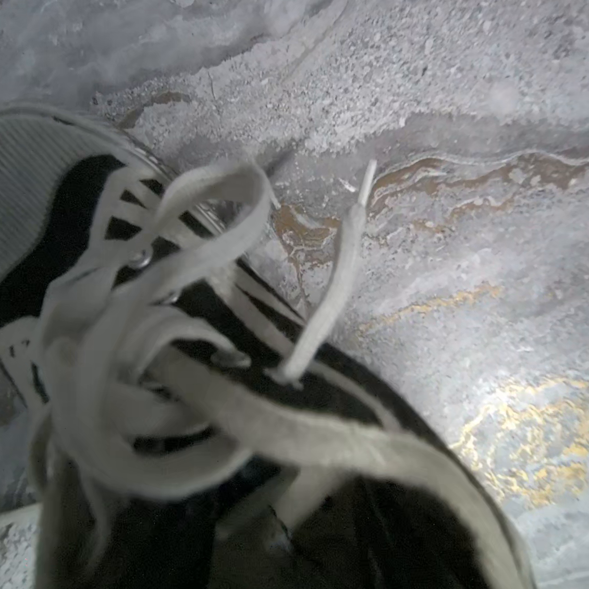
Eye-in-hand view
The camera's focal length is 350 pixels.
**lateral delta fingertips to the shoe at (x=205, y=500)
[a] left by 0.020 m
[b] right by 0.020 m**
a

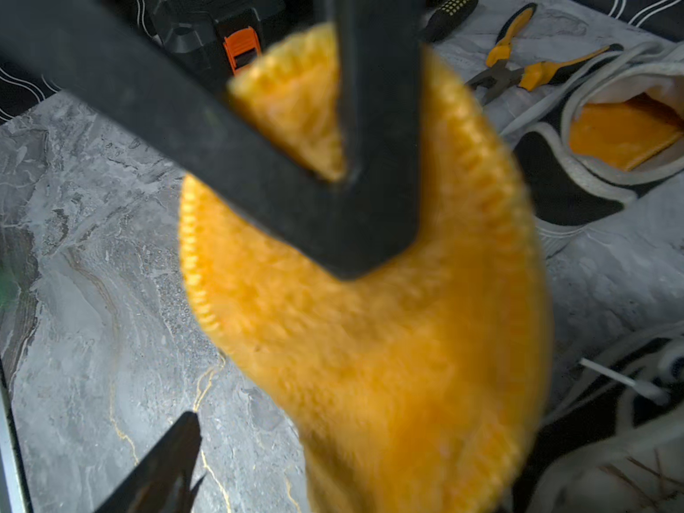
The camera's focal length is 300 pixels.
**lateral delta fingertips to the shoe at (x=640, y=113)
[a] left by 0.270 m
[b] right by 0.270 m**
b

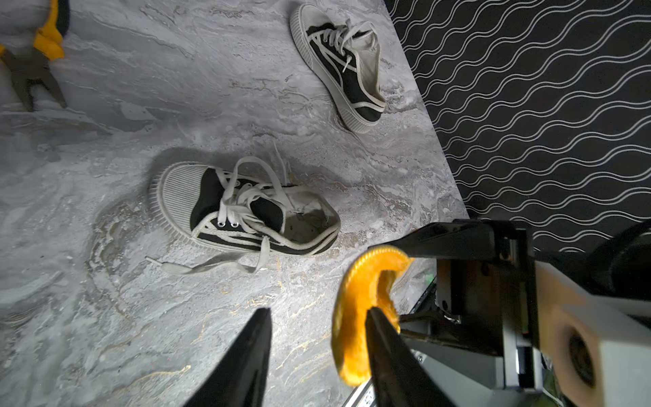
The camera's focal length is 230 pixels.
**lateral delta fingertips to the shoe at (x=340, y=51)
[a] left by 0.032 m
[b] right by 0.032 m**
b

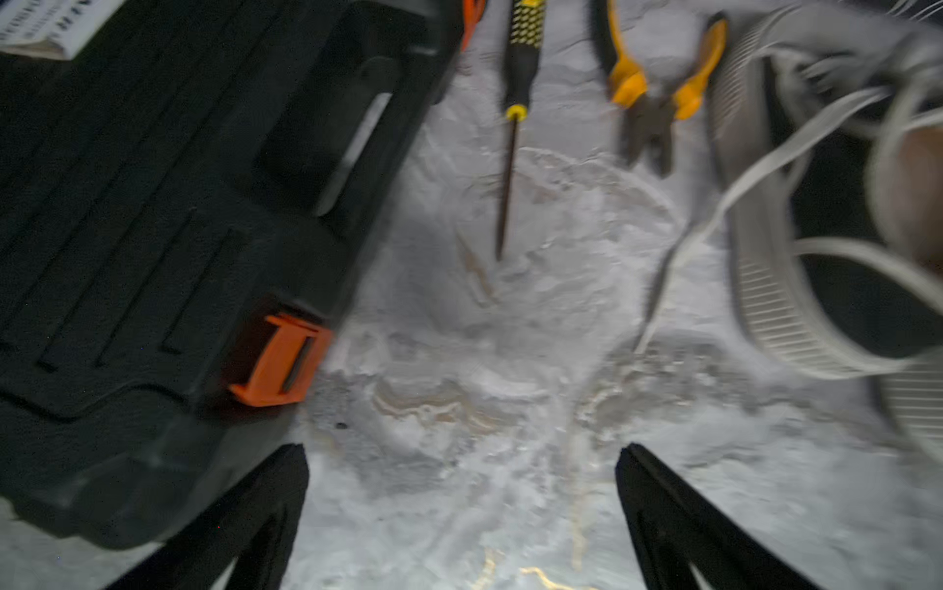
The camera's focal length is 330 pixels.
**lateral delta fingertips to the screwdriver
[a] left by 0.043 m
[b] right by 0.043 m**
b

